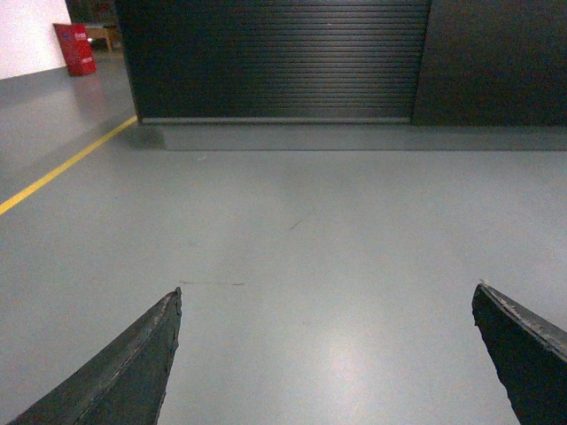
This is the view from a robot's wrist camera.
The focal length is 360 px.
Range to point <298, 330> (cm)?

85.3 cm.

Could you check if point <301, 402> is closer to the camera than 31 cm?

No.

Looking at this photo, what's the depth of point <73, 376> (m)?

0.068 m.

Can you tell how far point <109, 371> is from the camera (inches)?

2.8 in.

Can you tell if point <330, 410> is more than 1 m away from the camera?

No.

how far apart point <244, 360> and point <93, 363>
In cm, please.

77.0 cm.

